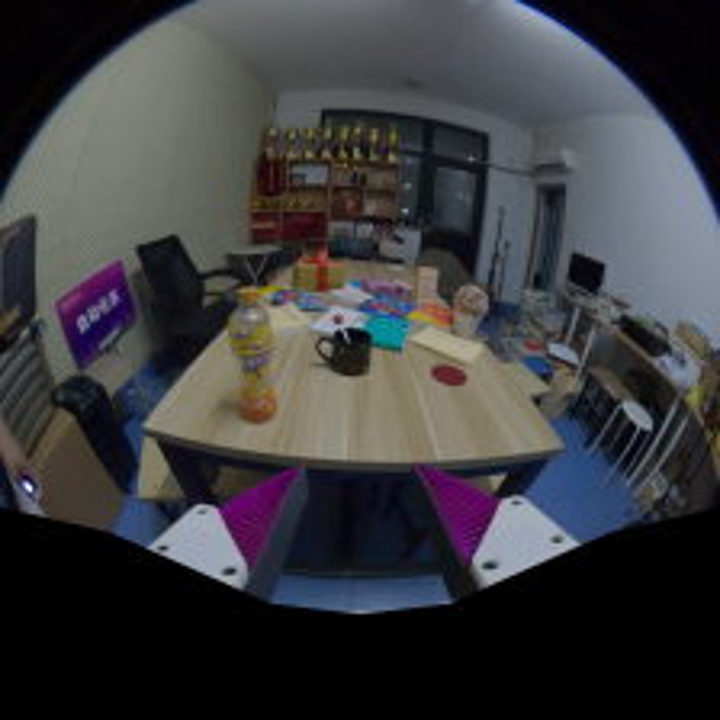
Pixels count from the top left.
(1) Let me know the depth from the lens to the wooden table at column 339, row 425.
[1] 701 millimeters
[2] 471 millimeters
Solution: [2]
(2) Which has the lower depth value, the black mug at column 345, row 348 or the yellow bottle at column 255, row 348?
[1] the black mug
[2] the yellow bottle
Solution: [2]
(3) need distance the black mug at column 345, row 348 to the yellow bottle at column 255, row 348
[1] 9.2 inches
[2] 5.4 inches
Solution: [1]
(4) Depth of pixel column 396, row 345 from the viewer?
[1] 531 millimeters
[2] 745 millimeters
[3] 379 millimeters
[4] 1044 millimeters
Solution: [2]
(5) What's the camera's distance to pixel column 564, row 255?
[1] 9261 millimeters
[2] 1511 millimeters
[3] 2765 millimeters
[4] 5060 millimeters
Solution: [3]
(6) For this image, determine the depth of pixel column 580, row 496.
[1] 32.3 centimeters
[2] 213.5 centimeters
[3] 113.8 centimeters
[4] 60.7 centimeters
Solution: [3]
